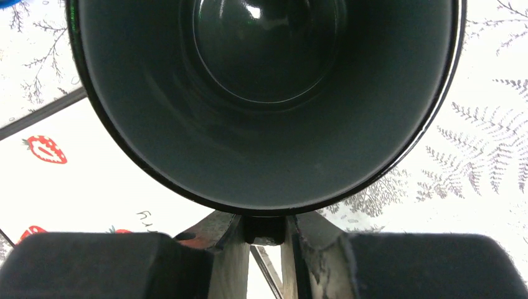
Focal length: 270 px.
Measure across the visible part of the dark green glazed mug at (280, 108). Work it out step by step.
Real span ≈ 9.6 cm
Edges: (94, 108), (438, 108)
Span in pixels = 438 − 94 = 344 px
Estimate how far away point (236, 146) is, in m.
0.107
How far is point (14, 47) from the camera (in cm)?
22.9
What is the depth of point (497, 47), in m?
0.184
